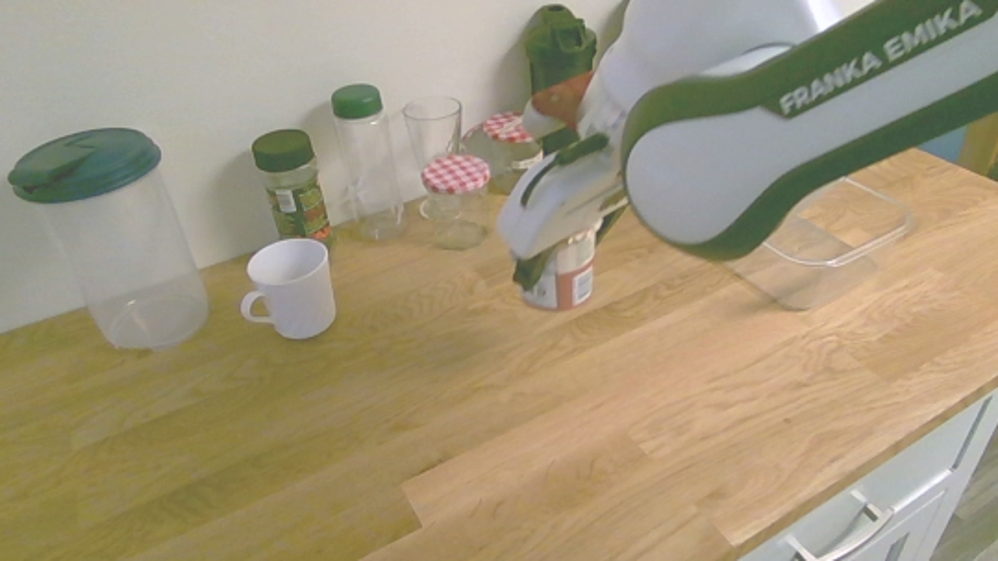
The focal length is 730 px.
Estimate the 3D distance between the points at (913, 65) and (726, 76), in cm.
10.0
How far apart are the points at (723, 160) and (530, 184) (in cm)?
16.2
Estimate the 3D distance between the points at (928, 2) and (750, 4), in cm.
13.9
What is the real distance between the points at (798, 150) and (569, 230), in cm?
24.4
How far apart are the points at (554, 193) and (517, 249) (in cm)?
5.4
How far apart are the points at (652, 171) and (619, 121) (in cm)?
12.3
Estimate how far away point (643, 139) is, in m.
0.371
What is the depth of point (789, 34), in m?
0.407
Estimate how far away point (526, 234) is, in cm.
51.1
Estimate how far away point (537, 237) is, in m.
0.516
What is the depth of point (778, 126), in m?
0.327
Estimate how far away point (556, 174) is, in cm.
49.1
